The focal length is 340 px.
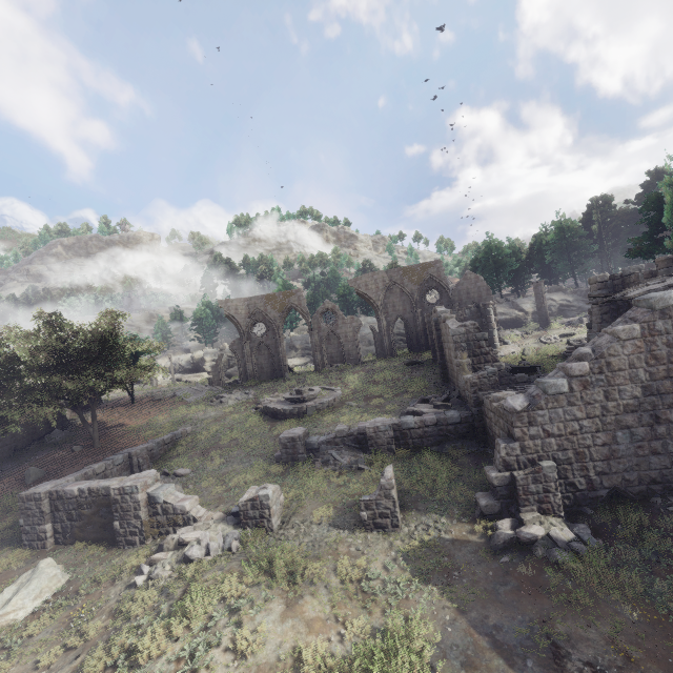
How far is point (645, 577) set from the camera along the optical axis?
8719mm

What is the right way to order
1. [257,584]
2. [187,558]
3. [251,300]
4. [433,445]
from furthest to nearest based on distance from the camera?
[251,300], [433,445], [187,558], [257,584]

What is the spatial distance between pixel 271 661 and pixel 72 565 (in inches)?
407

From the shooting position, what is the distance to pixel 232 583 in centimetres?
952

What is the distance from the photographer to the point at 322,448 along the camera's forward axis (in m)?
17.6

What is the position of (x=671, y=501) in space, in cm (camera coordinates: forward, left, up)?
(1053, -1048, -515)

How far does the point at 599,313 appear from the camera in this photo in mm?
19453

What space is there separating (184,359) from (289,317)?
65.1 feet

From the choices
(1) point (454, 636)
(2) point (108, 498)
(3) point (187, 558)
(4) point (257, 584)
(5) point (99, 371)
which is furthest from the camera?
(5) point (99, 371)

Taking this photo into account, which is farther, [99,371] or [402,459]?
[99,371]

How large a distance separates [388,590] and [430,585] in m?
1.22

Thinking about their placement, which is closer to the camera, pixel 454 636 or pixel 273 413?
pixel 454 636

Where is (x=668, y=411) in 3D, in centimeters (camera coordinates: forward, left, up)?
(1086, -1071, -243)

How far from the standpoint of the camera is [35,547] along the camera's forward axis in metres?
14.3

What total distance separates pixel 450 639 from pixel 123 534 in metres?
12.5

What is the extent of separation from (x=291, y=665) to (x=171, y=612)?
3730mm

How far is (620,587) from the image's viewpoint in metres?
8.61

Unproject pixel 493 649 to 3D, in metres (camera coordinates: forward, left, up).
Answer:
(7.72, -3.61, -7.18)

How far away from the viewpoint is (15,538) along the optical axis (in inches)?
594

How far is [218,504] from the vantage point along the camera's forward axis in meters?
15.3

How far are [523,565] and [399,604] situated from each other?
376 centimetres

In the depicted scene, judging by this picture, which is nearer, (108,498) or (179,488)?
(108,498)

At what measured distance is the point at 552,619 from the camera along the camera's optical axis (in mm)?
8055
